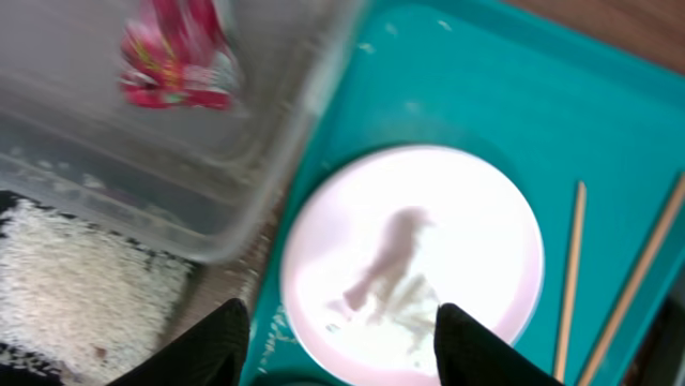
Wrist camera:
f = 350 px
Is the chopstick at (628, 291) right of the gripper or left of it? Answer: right
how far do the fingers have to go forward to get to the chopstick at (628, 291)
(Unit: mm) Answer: 148
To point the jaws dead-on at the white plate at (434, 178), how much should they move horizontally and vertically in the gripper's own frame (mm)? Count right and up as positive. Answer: (+64, -26)
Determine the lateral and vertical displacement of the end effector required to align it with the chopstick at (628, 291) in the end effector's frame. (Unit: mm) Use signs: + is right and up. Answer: (+234, -123)
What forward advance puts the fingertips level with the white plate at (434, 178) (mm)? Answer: 155
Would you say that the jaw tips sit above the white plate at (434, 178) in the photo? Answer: no
